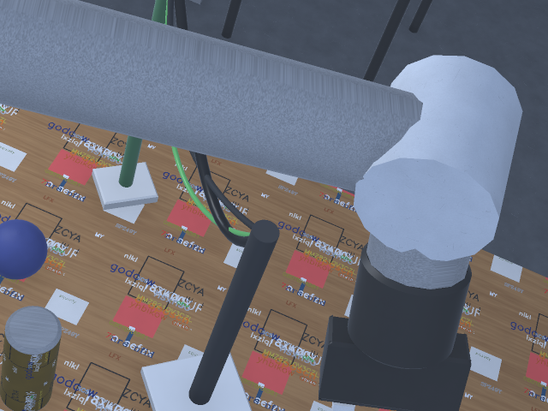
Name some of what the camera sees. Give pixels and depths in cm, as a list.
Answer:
- ball (20, 249): 112.7 cm

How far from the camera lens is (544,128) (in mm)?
2734

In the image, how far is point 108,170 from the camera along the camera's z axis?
127.8cm

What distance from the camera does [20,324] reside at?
0.991 meters

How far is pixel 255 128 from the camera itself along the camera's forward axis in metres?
0.538

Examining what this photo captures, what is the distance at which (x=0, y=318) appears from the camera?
1.140m

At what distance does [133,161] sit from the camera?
4.040 feet

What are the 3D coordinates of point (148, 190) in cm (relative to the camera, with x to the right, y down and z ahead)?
(-15.3, -1.8, 127.5)

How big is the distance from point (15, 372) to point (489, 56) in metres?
2.107

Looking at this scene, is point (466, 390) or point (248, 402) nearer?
point (248, 402)

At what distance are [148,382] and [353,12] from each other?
74.20 inches

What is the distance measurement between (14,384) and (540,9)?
237.9 cm

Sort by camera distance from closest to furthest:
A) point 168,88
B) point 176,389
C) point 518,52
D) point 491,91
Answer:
point 168,88 → point 491,91 → point 176,389 → point 518,52

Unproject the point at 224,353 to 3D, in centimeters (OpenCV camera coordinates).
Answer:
(-4.9, 14.6, 103.2)

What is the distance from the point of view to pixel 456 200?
55.4 cm

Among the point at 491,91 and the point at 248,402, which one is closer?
the point at 491,91

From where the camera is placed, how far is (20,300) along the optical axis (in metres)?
1.159

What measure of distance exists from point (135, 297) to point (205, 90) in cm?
70.0
